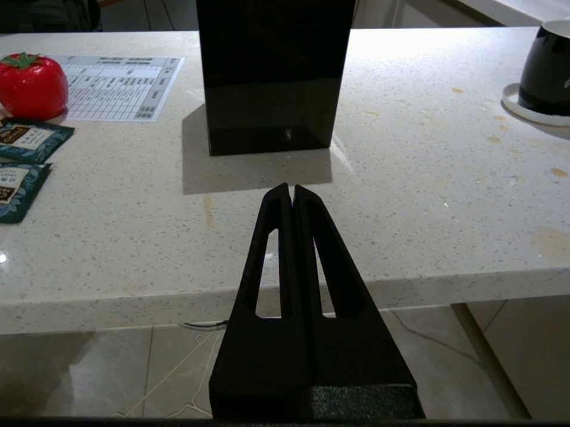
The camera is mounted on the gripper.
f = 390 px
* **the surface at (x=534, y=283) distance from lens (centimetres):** 32.5
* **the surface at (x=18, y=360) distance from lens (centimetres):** 108.4
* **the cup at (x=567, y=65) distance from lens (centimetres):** 46.4
